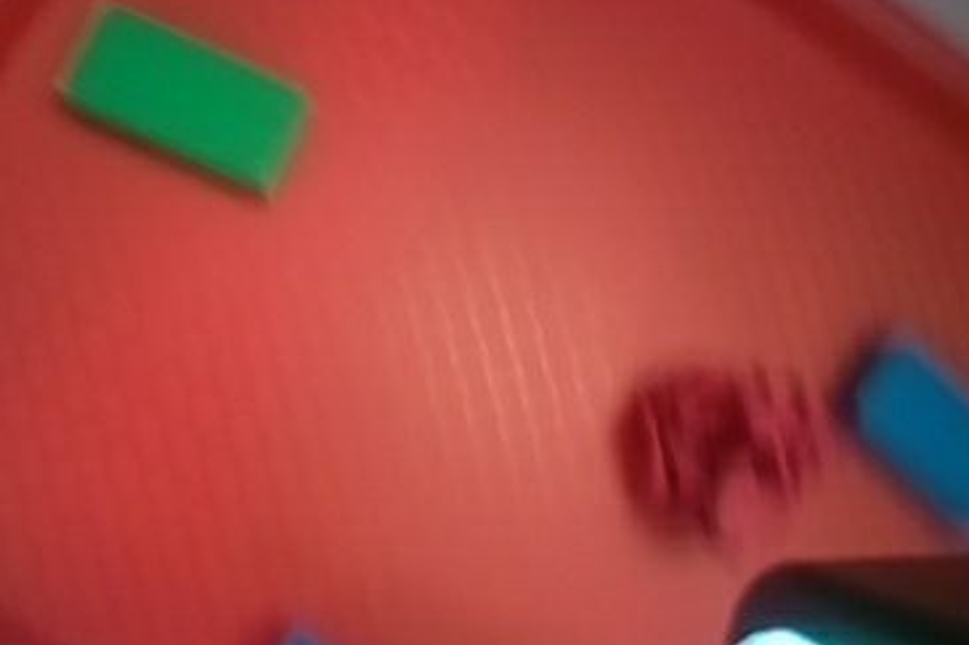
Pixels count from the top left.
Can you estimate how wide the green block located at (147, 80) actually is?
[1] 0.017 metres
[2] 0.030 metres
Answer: 2
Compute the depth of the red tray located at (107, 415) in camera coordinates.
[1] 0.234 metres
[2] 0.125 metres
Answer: 1
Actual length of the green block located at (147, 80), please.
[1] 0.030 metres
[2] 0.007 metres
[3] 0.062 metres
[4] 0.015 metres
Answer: 3
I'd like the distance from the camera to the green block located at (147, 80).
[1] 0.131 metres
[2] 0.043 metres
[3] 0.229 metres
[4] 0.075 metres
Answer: 3
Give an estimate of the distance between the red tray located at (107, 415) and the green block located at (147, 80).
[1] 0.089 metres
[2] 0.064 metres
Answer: 1
